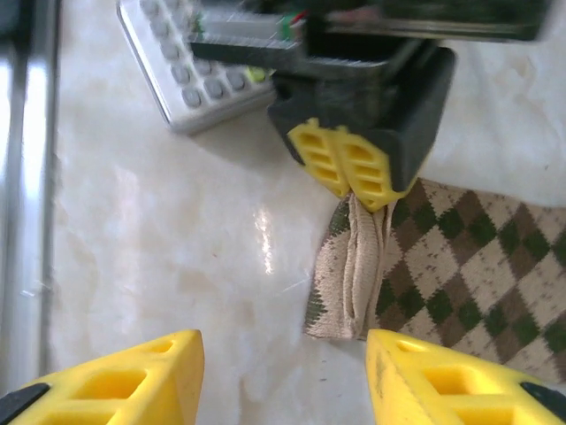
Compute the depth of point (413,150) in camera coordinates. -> roughly 113 millimetres
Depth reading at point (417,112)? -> roughly 105 millimetres
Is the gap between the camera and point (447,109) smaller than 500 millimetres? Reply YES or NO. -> YES
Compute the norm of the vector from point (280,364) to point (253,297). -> roughly 33 millimetres
